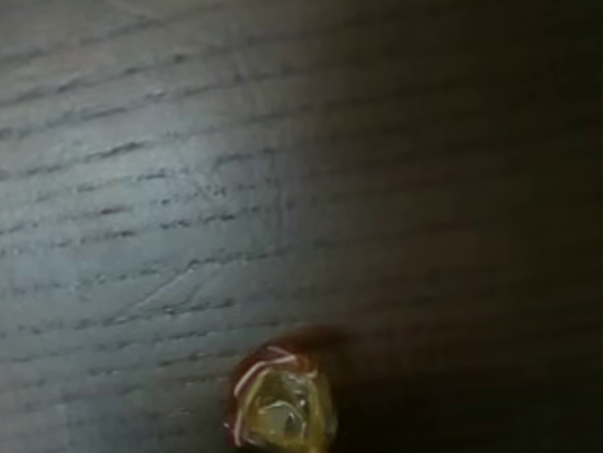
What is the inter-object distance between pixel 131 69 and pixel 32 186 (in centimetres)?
2.2

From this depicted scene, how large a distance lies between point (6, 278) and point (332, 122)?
5.2 cm

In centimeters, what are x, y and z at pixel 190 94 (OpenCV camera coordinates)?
(-1.5, -1.8, 9.0)

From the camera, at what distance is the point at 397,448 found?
0.094 metres

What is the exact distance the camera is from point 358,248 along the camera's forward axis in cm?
9.2

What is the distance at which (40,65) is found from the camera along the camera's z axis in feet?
0.295

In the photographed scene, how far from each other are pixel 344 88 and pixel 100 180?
3.6cm

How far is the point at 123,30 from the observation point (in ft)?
0.293

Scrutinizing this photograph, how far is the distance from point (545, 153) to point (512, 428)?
0.041 metres

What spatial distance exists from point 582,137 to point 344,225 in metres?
0.036

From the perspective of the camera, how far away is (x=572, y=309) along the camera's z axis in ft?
0.300

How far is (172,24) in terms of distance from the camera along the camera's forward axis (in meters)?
0.089

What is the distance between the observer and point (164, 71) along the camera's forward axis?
0.090 metres

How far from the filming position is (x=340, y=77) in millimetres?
89

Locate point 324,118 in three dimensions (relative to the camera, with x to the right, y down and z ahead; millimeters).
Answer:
(3, -15, 90)

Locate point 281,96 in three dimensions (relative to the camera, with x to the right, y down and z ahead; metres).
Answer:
(-0.003, -0.018, 0.090)

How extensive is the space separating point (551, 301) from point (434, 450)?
0.093ft

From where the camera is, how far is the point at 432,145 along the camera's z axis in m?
0.090
